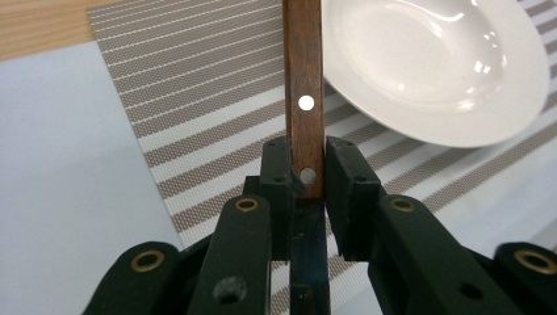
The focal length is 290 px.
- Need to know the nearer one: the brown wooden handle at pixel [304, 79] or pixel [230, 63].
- The brown wooden handle at pixel [304, 79], it seems.
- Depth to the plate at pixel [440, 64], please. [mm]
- 245 millimetres or so.
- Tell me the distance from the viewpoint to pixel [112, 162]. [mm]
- About 180 millimetres.
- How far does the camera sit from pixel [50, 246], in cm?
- Estimated at 15.8 centimetres.
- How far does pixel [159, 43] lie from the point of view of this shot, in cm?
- Maybe 21.8 centimetres.
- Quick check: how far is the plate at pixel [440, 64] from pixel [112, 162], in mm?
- Around 268 millimetres.
